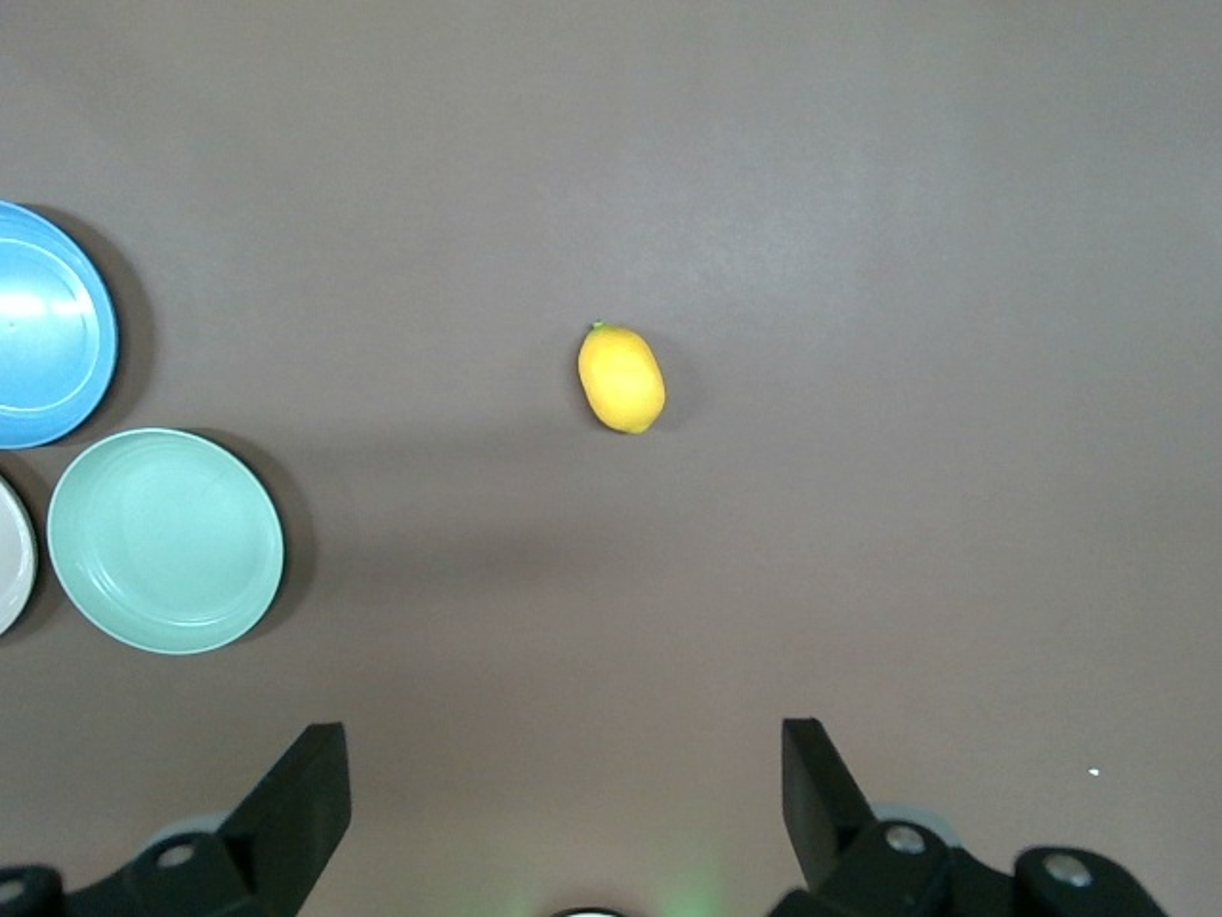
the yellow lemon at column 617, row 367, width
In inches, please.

2 in

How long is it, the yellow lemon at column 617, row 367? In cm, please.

9 cm

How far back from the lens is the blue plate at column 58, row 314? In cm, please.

59 cm

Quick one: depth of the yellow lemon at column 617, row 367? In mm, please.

558 mm

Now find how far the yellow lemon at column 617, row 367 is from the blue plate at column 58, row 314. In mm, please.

458 mm

